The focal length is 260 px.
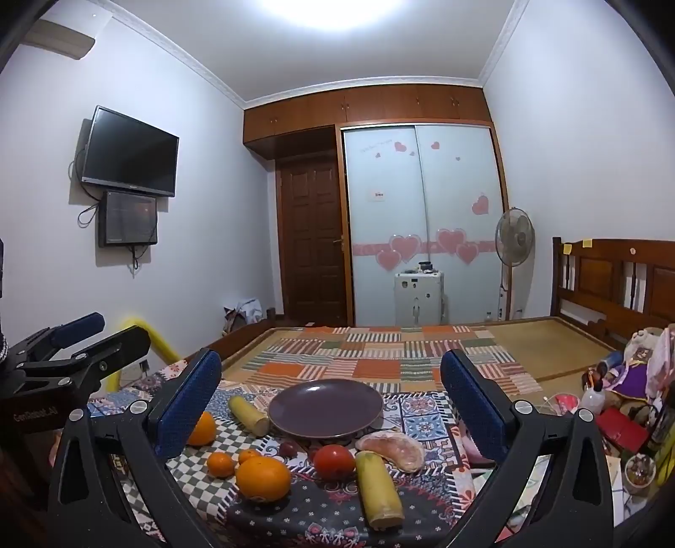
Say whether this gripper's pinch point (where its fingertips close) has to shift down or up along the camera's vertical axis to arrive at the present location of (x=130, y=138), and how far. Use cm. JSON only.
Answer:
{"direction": "up", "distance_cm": 84.2}

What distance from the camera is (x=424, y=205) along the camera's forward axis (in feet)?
7.077

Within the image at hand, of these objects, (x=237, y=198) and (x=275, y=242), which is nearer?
(x=237, y=198)

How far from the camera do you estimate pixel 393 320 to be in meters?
2.329

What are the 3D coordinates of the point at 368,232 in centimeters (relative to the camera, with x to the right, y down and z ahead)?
(35.1, -43.2, 231.4)

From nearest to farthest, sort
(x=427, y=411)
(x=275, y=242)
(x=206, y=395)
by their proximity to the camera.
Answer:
(x=206, y=395)
(x=427, y=411)
(x=275, y=242)

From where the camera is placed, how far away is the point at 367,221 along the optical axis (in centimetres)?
230.6

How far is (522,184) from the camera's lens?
161.3 centimetres

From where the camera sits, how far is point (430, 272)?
1.903m

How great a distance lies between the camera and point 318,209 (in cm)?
298.5

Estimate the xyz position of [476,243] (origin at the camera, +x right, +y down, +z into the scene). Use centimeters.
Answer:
(131.5, -32.4, 206.7)

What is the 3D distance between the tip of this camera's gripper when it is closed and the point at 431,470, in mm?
273

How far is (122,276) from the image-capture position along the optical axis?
112.1 centimetres

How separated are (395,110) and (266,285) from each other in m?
2.359

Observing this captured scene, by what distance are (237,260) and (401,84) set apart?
2.421m

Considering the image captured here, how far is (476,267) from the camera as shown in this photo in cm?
208.6

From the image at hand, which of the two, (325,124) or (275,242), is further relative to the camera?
(275,242)

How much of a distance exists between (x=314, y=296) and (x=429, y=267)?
5.015ft

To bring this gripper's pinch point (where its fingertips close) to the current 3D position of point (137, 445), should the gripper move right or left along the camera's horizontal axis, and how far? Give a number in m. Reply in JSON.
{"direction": "left", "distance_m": 0.054}

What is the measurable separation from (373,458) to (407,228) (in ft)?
7.122

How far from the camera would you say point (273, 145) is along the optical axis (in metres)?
2.578

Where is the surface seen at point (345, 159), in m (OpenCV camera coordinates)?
(0.145, -1.129, 2.275)

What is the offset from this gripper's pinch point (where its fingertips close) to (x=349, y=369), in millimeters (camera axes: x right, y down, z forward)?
(79, 322, 879)

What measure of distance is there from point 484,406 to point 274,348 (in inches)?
51.50

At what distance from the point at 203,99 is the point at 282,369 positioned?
88.19 inches

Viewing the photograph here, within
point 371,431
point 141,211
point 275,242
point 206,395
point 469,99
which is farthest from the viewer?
point 275,242

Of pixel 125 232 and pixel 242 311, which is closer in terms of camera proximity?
pixel 125 232
